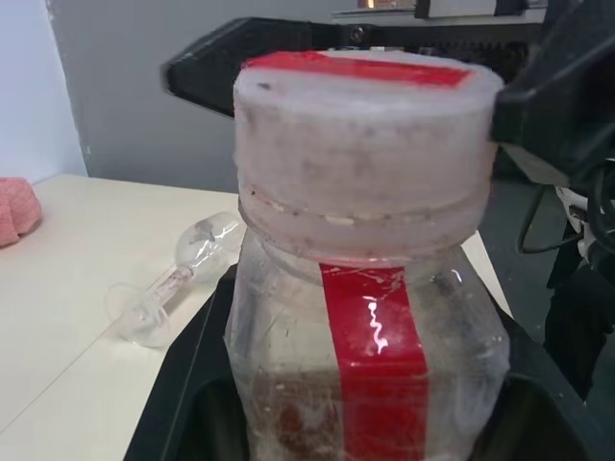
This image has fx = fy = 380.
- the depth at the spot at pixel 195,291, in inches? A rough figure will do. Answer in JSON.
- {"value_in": 16}
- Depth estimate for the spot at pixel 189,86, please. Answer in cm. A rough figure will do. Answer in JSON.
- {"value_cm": 8}
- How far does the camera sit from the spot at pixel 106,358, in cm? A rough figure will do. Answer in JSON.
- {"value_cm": 32}
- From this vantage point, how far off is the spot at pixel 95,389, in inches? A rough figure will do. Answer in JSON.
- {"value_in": 12}
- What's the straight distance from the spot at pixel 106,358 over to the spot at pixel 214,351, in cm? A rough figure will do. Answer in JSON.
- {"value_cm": 31}
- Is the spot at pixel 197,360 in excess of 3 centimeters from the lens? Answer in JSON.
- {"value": true}
